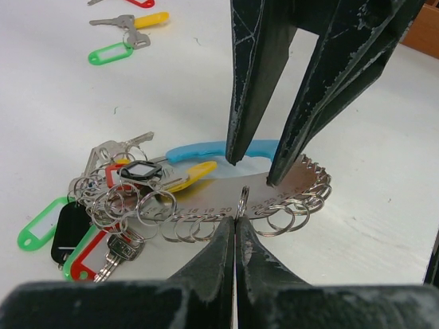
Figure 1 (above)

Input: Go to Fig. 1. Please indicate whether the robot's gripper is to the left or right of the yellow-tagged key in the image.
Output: Right
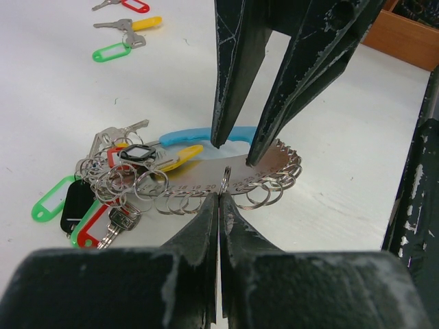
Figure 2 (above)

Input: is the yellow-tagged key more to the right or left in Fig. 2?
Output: Left
